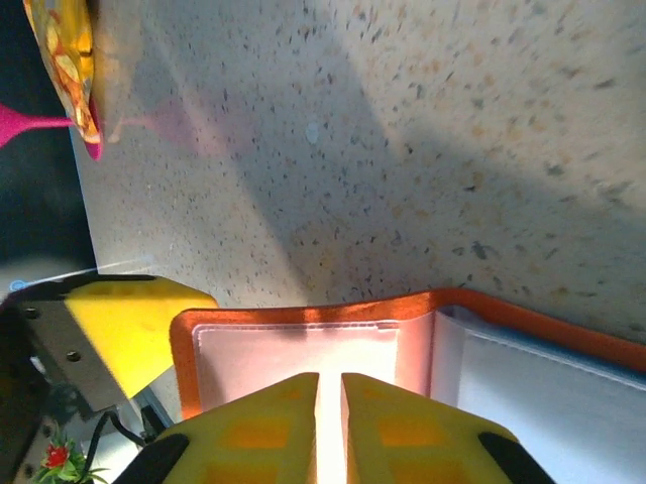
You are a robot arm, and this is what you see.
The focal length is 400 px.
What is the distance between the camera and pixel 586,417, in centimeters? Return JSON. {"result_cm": 8}
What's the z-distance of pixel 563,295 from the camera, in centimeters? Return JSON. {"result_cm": 9}
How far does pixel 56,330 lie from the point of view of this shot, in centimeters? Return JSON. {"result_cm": 16}
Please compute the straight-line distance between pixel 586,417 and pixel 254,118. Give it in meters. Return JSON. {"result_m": 0.15}
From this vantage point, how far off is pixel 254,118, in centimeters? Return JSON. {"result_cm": 17}
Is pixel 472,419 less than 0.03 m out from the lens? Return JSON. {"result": false}
